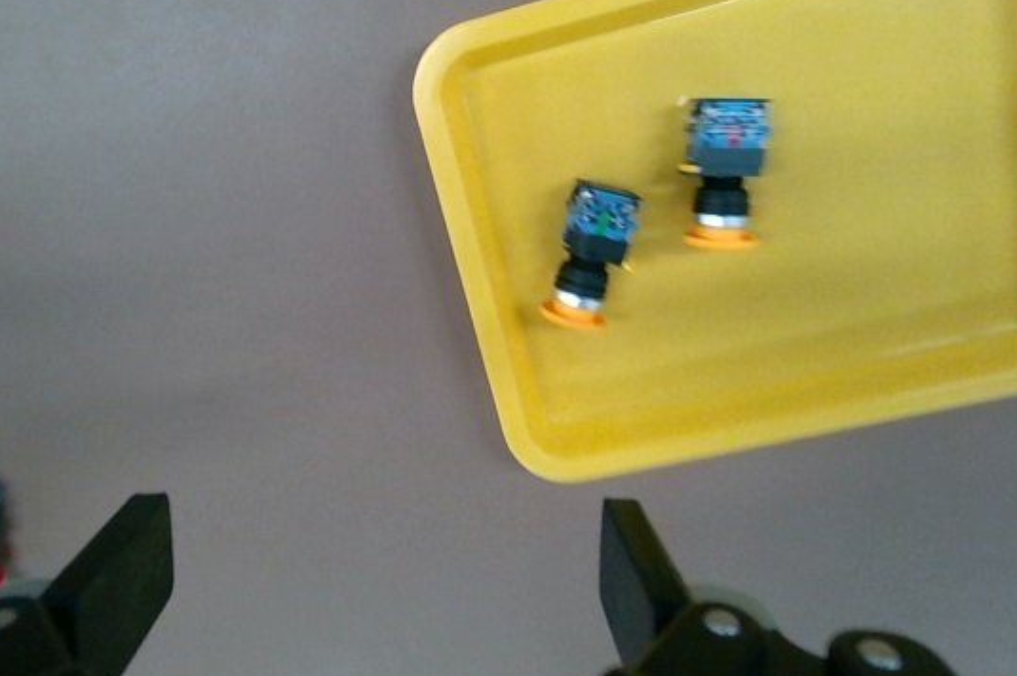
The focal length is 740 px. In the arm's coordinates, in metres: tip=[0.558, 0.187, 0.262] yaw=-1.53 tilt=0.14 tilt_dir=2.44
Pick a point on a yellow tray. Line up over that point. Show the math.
Yellow tray: pixel (896, 363)
Where the gripper would land: (462, 262)
Error right in the picture ≈ 0.248 m
Error up in the picture ≈ -0.066 m
Picture right, in the arm's axes = (cos(yaw), sin(yaw)) = (cos(-1.53), sin(-1.53)) = (0.041, -0.999)
Picture up, in the arm's axes = (-sin(yaw), cos(yaw)) = (0.999, 0.041)
Move = error right · picture right + error up · picture up = 0.248 · (0.041, -0.999) + (-0.066) · (0.999, 0.041) = (-0.056, -0.250) m
Target = tip + move = (0.558, 0.187) + (-0.056, -0.250) = (0.502, -0.063) m
Length of the move = √((-0.056)² + (-0.250)²) = 0.256 m
Lined up before the move (within 0.02 m)? 0.256 ≥ 0.02, so no
